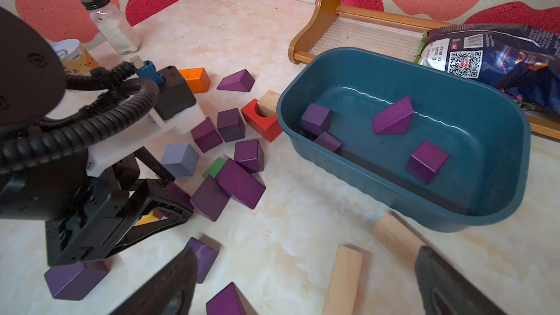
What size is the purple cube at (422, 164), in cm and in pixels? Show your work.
True size ≈ 3.9 cm
Endpoints: (415, 176), (436, 146)
Size in the image = √((436 - 415)² + (176 - 146)²) = 37 px
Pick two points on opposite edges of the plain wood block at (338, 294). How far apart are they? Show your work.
True size ≈ 2.4 cm
Endpoints: (327, 292), (355, 297)
Size in the image = √((355 - 327)² + (297 - 292)²) = 28 px
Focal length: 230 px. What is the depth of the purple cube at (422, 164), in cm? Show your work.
Distance from the camera = focal length · true size / size in the image = 230 · 3.9 / 37 = 24.2 cm
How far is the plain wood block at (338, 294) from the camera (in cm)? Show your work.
Distance from the camera = focal length · true size / size in the image = 230 · 2.4 / 28 = 19.7 cm
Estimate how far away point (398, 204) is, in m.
0.222
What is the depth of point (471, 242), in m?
0.221
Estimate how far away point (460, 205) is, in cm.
24.1
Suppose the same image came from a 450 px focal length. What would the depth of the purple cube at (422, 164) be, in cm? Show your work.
Distance from the camera = focal length · true size / size in the image = 450 · 3.9 / 37 = 47.4 cm
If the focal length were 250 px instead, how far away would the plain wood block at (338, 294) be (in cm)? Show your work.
Distance from the camera = focal length · true size / size in the image = 250 · 2.4 / 28 = 21.4 cm
